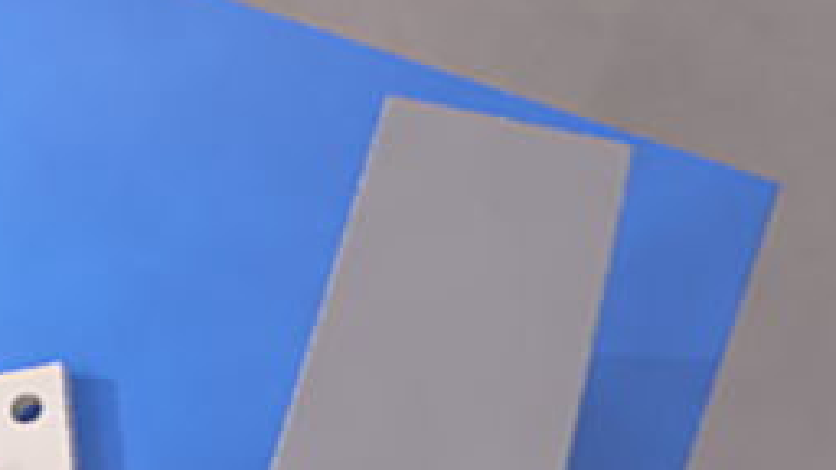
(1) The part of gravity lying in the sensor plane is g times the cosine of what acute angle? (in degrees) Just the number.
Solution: 62
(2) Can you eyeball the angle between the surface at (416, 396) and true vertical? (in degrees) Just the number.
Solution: 90
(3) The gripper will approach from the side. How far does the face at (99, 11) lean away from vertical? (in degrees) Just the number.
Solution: 90
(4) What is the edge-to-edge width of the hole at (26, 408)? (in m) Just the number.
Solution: 0.017
